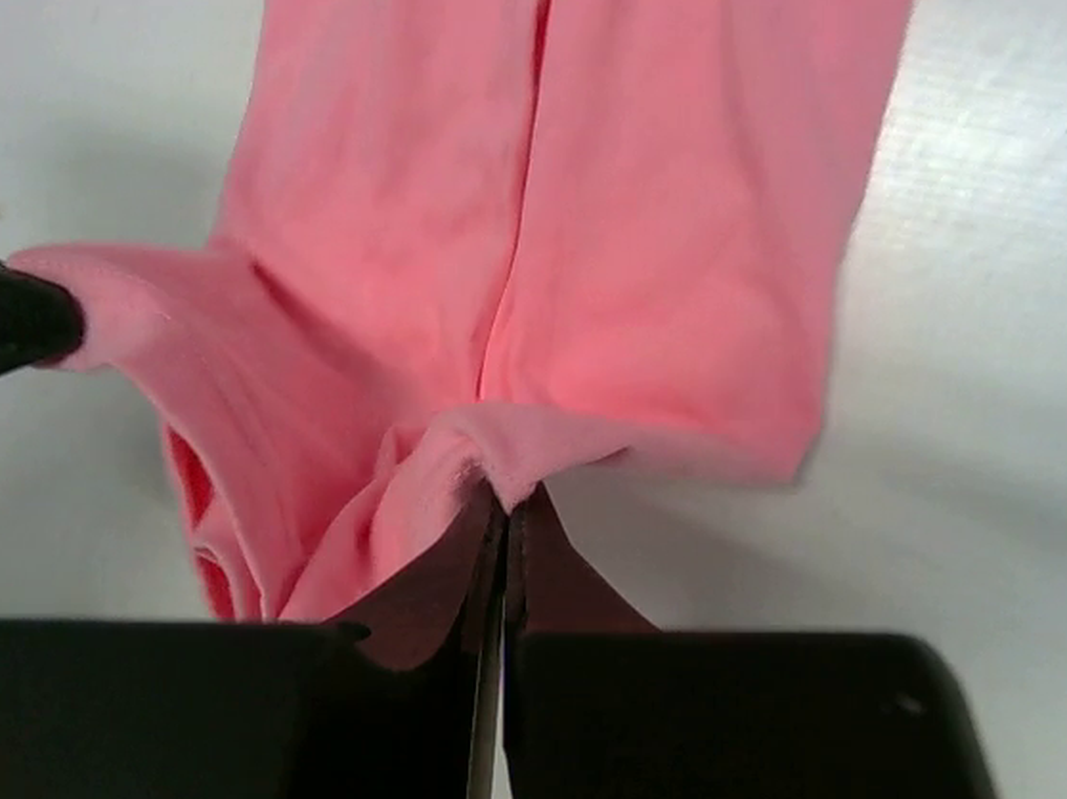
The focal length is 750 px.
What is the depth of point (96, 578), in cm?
33.3
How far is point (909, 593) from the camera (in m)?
0.197
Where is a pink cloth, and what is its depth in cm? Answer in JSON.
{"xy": [542, 194], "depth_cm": 21.7}
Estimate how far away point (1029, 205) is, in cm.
17.4
